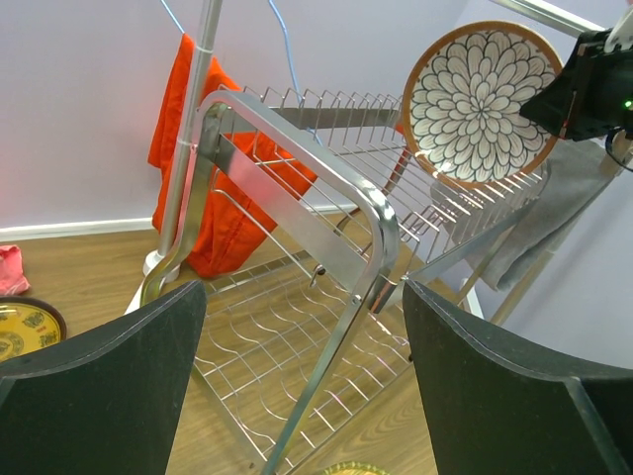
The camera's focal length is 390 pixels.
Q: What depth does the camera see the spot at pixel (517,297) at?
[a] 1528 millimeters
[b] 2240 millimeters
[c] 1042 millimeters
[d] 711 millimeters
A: d
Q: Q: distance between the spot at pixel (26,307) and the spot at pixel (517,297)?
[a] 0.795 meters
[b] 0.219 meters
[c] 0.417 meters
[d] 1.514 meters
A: a
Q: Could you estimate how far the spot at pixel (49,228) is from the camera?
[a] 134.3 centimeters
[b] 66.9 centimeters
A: b
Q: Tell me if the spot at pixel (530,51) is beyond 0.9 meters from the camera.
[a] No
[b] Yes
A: a
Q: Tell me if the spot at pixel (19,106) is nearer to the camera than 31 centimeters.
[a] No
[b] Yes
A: a
